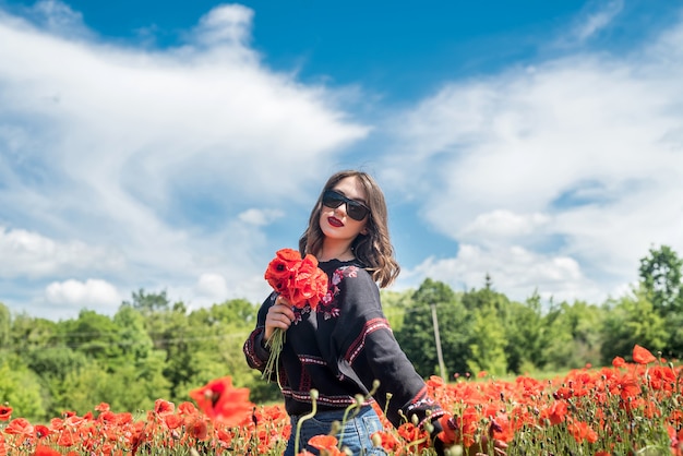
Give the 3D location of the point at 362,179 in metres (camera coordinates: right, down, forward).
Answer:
(0.13, -0.29, 3.57)

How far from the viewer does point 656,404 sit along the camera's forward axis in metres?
2.88

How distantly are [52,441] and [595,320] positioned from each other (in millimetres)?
44638

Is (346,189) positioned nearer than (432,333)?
Yes

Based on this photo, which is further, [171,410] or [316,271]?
[171,410]

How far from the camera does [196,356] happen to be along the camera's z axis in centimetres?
4006

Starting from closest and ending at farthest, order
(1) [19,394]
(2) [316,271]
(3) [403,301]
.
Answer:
1. (2) [316,271]
2. (1) [19,394]
3. (3) [403,301]

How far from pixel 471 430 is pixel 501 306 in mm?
46286

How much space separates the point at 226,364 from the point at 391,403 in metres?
39.4

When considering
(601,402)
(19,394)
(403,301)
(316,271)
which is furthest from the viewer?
(403,301)

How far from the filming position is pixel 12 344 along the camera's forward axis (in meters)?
45.2

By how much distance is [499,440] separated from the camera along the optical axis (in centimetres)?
222

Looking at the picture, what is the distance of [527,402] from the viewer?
4316 mm

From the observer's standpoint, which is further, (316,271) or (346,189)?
(346,189)

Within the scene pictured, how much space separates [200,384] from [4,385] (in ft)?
37.6

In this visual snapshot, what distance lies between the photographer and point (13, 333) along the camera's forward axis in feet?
153

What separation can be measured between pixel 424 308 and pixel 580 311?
1699 cm

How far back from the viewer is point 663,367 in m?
3.53

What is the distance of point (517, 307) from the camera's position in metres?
49.1

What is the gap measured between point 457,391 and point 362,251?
2293 mm

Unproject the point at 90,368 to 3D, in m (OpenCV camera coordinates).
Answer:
(-17.92, 9.99, 41.94)

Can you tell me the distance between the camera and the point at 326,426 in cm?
282

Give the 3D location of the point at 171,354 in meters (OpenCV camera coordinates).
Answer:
(-12.96, 9.62, 44.94)
